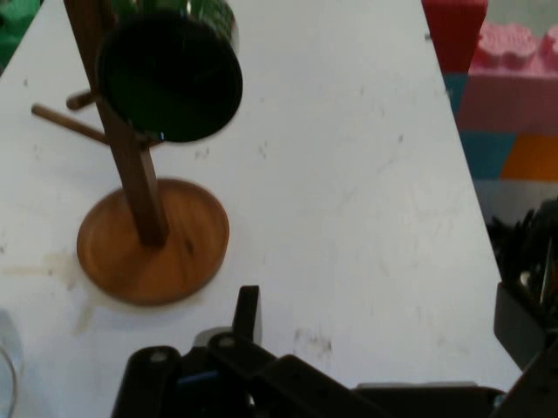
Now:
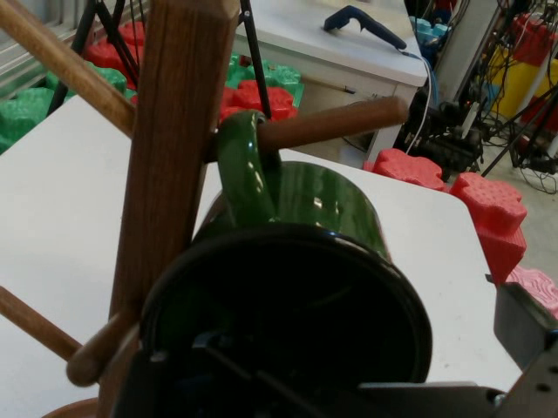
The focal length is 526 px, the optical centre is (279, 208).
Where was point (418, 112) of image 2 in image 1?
out of view
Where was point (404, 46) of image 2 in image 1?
out of view
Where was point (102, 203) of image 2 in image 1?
hidden
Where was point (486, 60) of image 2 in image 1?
out of view
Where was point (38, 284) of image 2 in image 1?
hidden
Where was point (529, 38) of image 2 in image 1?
out of view
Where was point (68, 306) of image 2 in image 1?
hidden
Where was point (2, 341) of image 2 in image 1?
[65, 170]
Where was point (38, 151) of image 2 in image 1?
[43, 39]
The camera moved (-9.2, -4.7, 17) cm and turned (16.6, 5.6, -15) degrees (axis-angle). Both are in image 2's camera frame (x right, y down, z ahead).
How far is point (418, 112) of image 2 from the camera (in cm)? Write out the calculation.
In image 1: out of view, so can't triangulate
Estimated depth ≈ 210.5 cm
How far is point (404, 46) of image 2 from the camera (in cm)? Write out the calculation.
In image 1: out of view, so can't triangulate
Estimated depth ≈ 140.0 cm
